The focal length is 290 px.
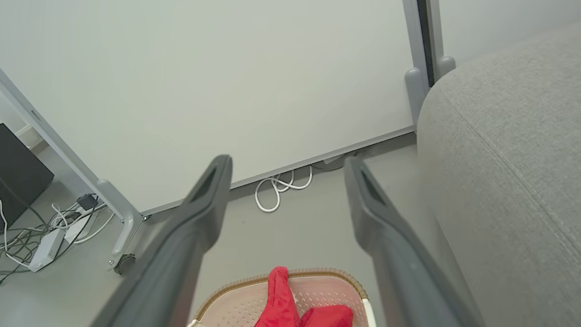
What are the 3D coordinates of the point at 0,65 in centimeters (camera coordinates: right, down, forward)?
(-72.2, -24.2, 66.4)

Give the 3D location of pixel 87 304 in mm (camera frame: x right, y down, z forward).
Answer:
(-601, 417, 837)

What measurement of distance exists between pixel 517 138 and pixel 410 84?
0.475 m

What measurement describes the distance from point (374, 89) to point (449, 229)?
42.0 cm

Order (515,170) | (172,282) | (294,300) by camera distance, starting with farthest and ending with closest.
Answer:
(294,300), (515,170), (172,282)

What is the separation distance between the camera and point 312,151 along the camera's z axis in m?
0.828

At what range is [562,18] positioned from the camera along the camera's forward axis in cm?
60.5

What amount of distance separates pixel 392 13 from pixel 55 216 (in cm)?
164.0

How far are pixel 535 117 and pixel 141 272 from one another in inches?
13.79

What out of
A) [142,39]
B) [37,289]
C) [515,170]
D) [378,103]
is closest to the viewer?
[515,170]

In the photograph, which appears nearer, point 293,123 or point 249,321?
point 249,321

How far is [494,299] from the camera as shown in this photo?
0.288 meters

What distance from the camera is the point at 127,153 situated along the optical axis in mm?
826

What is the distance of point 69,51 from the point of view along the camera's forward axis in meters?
0.648

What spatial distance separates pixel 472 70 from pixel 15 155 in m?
2.396

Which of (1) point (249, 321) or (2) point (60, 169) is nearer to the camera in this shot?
(1) point (249, 321)

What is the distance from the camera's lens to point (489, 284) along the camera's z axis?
294 millimetres

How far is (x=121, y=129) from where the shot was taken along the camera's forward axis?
77.5 centimetres

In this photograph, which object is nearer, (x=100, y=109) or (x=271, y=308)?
(x=271, y=308)

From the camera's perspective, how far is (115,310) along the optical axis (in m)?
0.056

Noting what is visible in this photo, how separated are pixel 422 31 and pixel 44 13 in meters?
0.860

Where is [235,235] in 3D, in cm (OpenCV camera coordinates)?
(-15.7, 20.6, 82.8)

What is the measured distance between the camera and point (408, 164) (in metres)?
0.790
